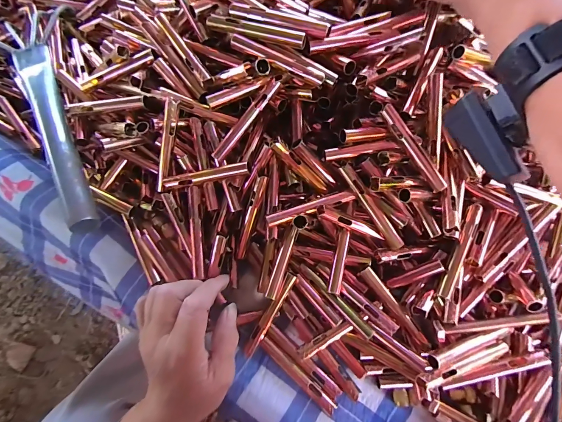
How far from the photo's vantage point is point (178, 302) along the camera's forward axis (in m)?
0.241

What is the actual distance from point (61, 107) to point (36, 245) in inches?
5.85

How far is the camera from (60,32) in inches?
14.28

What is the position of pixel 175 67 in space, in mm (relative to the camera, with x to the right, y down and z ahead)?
(-94, -127, 273)

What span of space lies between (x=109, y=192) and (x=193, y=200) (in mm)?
98

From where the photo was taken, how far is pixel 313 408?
0.274 metres

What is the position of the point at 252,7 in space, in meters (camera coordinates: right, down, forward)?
(-0.024, -0.166, 0.254)

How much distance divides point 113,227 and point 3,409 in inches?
30.19

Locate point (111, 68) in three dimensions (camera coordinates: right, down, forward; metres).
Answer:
(-0.158, -0.132, 0.283)

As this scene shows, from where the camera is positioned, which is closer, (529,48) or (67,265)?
(529,48)

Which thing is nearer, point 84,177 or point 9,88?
point 84,177

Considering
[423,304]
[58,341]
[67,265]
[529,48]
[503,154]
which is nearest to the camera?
[529,48]

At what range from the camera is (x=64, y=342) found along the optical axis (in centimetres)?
75.3

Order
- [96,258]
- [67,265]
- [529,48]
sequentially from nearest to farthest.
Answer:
1. [529,48]
2. [96,258]
3. [67,265]

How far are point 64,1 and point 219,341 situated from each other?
44.2 centimetres

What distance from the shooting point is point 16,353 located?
0.709 m

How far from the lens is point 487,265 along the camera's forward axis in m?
0.268

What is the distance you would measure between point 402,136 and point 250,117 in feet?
0.422

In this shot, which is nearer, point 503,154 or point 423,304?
point 503,154

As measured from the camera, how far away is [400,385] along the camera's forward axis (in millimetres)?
273

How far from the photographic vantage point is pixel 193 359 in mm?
232

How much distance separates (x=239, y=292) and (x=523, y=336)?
0.250 metres

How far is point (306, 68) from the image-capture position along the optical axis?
0.817 feet
